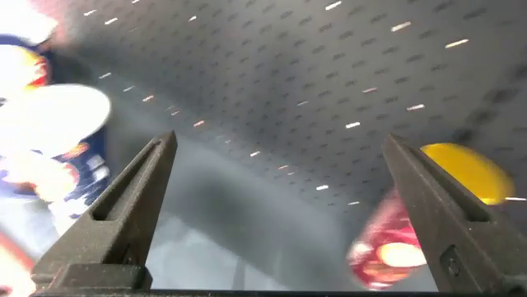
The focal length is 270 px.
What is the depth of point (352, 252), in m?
0.399
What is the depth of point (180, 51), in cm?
44.7
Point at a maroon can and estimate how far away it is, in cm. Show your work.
Location: (384, 254)
Opposite edges: (369, 221), (400, 279)
Span in pixels = √((400 - 369)² + (279 - 221)²) = 66 px
Physical span ≈ 8.0 cm
Distance from the camera = focal length · physical span / span in pixels = 270 · 8.0 / 66 = 32.7 cm
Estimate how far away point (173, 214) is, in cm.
41.0
